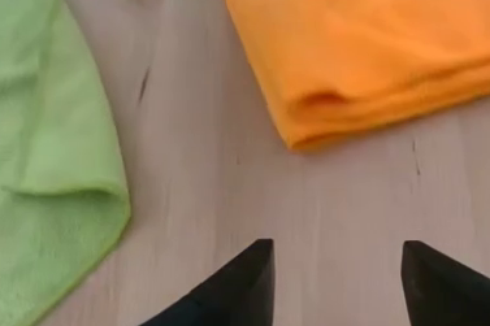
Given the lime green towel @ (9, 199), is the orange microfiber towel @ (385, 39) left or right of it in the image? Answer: right
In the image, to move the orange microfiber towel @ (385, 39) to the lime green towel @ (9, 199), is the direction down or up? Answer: down
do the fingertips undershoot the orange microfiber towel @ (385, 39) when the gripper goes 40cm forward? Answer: no
